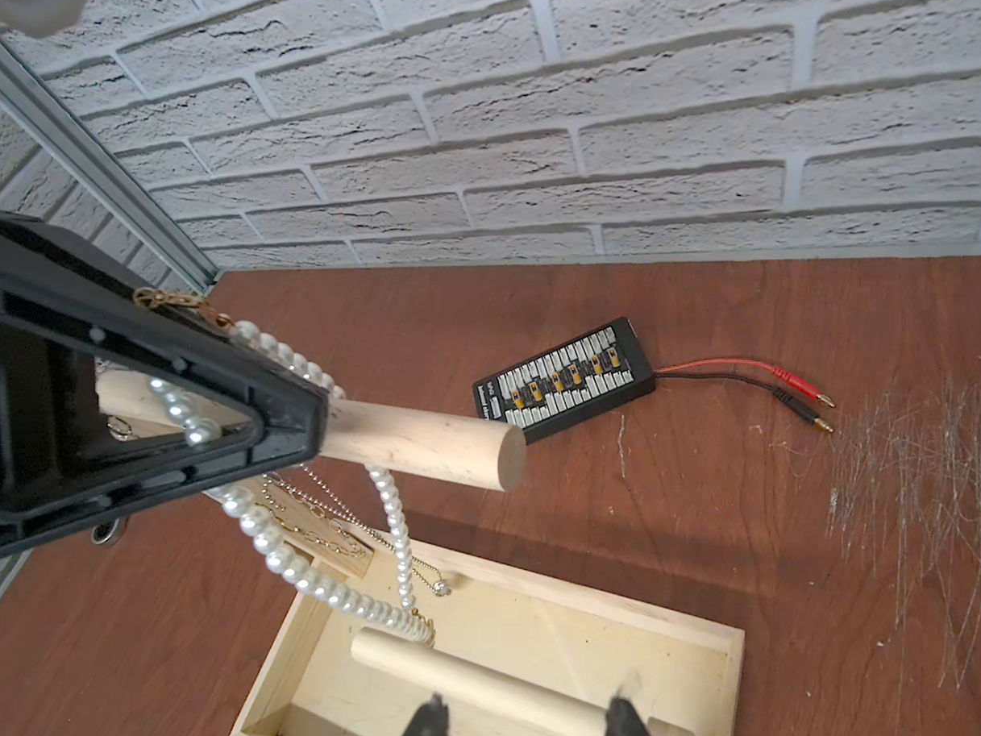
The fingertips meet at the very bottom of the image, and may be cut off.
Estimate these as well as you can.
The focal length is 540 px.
**Question:** Relative to my fingertips, how far to the side is the black connector board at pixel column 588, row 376? (Unit: inches) Answer in JSON. Use signs: + is right.
**Answer:** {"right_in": 1.8}

**Question:** How far ahead along the tool axis is the black connector board from the TCP? (Unit: inches) Answer in JSON.
**Answer:** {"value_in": 13.5}

